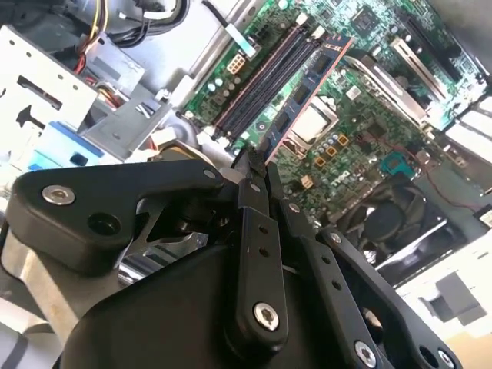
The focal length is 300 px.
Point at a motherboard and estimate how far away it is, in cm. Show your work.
Position in the image: (371, 126)
Opposite edges: (256, 17), (432, 164)
Size in the image = √((432 − 256)² + (164 − 17)²) = 229 px
Actual size ≈ 25.1 cm
Distance from the camera = focal length × actual size / size in the image = 300 × 25.1 / 229 = 32.9 cm
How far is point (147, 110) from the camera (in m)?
0.304
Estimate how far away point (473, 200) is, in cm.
26.8
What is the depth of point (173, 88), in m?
0.351
